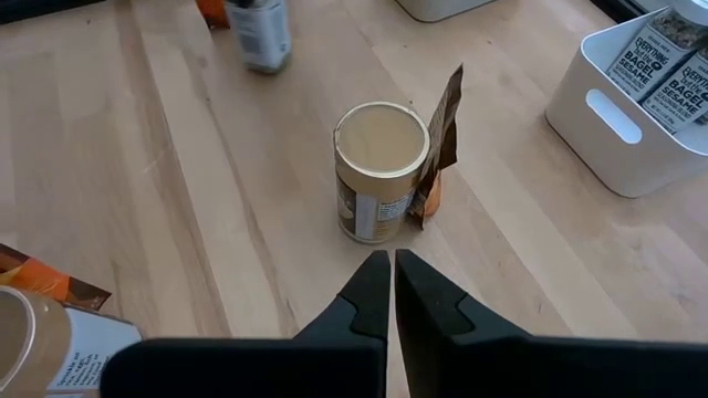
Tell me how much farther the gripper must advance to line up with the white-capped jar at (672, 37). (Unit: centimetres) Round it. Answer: Approximately 24 cm
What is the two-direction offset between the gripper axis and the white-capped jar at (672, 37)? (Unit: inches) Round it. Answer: Right by 10 in, then up by 3 in
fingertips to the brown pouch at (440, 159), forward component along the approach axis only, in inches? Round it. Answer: Approximately 4 in
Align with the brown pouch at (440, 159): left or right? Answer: Right
